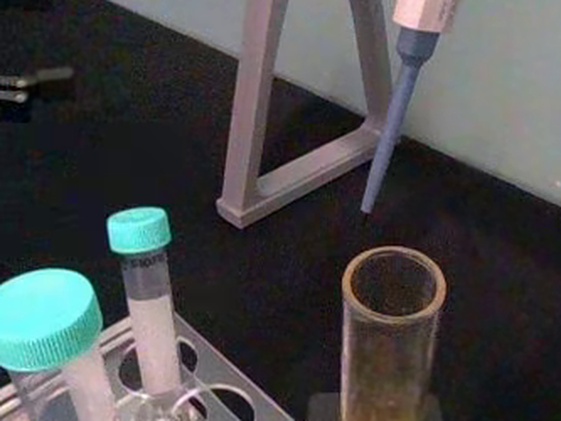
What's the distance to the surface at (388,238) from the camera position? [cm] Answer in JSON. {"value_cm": 42.4}
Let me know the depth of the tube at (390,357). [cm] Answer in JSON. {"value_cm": 11.2}
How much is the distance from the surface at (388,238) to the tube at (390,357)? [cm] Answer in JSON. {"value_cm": 31.7}
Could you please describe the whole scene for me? Two tubes with turquoise caps stand in a clear rack at the lower left, and an open, clear tube with an amber tint stands at the lower right. Above the open tube is a blue-grey pipette-like tip pointing downward. A grey angular frame stands behind them on a black surface, with a pale wall at the back.
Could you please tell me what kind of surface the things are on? They are on a dark, black surface.
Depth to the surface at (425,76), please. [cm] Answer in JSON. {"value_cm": 49.5}
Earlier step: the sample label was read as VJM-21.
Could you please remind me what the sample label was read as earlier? The sample label was read as VJM-21.
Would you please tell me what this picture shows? It shows capped tubes in a clear rack, an open amber-tinted tube, and a pipette-like tool in front of a grey frame.
